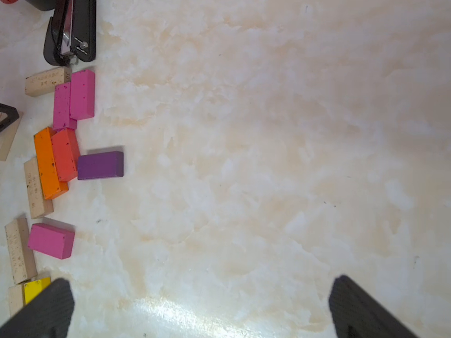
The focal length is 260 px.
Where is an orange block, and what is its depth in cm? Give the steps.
Position in the image: (54, 188)
Edge pixels: (39, 132), (57, 196)
Apparent span = sqrt((57 - 39)**2 + (196 - 132)**2) = 66 px
Physical span ~ 9.0 cm
Distance = focal length * physical span / apparent span = 260 * 9.0 / 66 = 35.5 cm
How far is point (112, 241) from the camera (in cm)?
31.8
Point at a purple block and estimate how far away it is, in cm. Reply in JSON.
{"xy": [98, 165], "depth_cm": 32.4}
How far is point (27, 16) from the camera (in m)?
0.441
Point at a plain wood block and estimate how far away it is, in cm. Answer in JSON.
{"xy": [41, 83], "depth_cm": 38.2}
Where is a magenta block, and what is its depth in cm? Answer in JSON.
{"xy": [51, 240], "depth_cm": 33.0}
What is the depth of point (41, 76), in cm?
38.4
